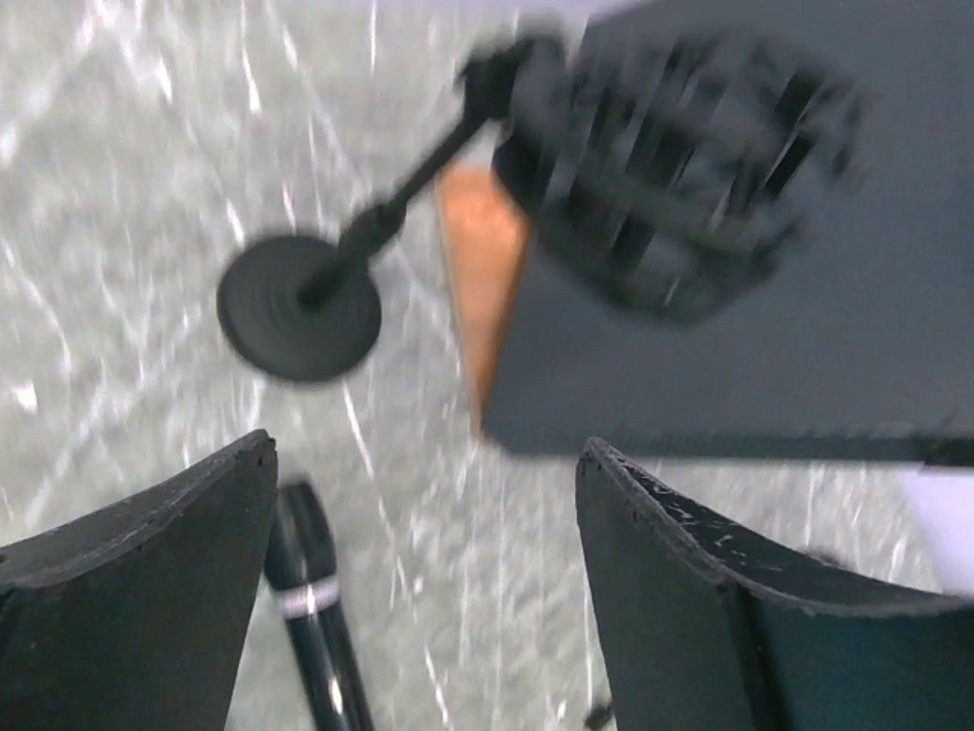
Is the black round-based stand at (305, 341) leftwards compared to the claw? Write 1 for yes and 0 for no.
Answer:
1
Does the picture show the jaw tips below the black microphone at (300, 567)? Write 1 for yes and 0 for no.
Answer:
0
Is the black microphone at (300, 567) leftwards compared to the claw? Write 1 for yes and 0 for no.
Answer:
1
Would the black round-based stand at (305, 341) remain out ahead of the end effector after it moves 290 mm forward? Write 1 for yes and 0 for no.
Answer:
0
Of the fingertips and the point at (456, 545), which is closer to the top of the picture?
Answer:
the fingertips
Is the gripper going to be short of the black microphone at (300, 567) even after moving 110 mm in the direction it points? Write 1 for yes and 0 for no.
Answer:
0
